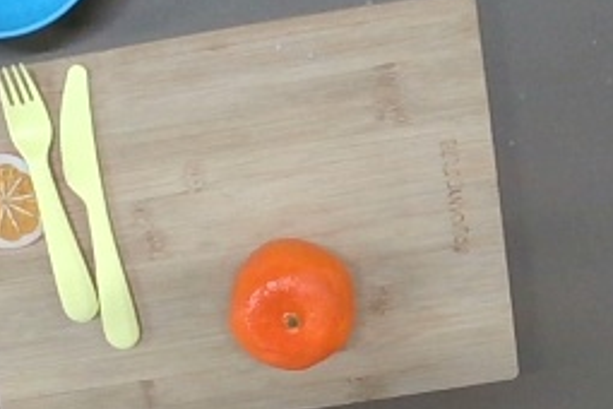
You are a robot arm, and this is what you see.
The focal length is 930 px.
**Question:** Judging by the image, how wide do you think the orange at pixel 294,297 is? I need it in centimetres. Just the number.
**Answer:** 6.8

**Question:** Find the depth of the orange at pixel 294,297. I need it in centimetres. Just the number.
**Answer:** 50.9

